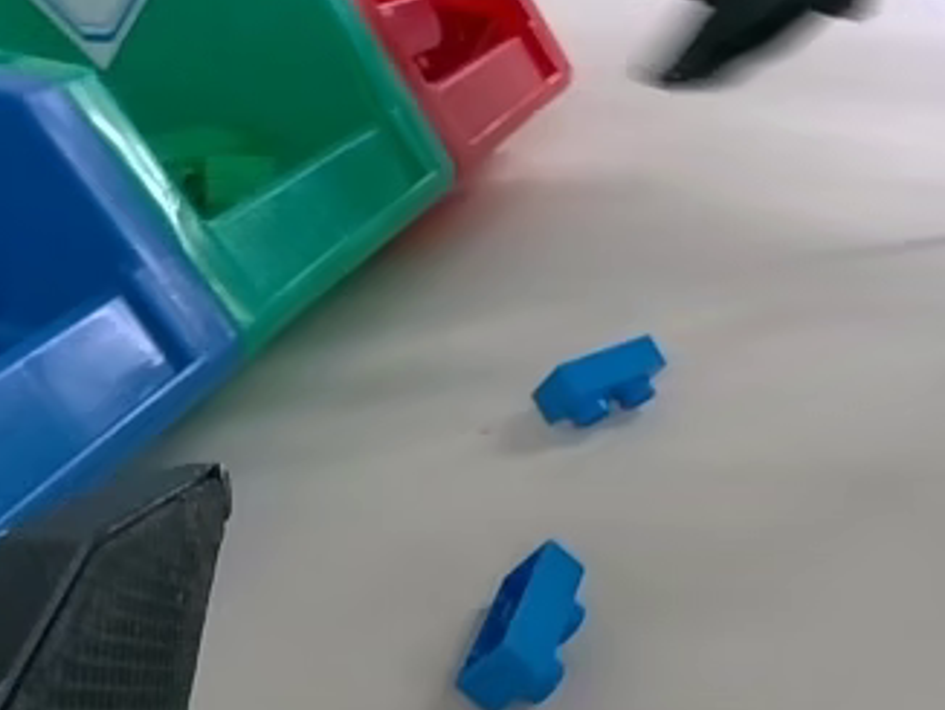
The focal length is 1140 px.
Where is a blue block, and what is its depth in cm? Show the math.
Pixel: (607, 378)
Endpoints: (536, 407), (665, 363)
Size in pixels = sqrt((665 - 536)^2 + (407 - 363)^2) = 136 px
Real size ≈ 3.5 cm
Distance from the camera = focal length * real size / size in pixels = 1140 * 3.5 / 136 = 29.3 cm
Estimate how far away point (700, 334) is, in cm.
33.7
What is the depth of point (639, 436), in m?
0.293
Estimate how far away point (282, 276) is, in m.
0.272
